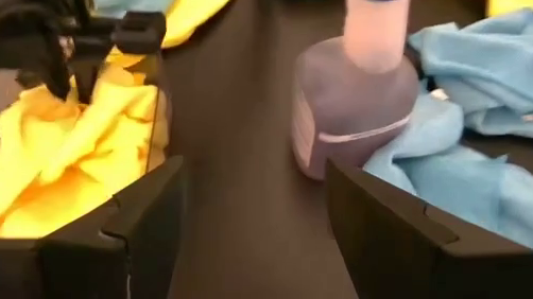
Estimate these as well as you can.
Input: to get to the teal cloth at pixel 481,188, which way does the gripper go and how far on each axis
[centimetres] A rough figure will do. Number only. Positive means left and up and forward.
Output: [-20, -10, +15]
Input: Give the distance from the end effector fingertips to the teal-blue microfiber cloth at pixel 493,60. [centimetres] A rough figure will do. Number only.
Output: 36
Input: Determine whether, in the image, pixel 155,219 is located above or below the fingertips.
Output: below
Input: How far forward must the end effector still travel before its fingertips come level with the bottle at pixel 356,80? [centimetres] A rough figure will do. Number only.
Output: 14
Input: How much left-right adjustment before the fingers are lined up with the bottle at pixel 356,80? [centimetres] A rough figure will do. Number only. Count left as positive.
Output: -8
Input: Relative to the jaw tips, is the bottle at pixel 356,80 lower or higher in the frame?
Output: higher
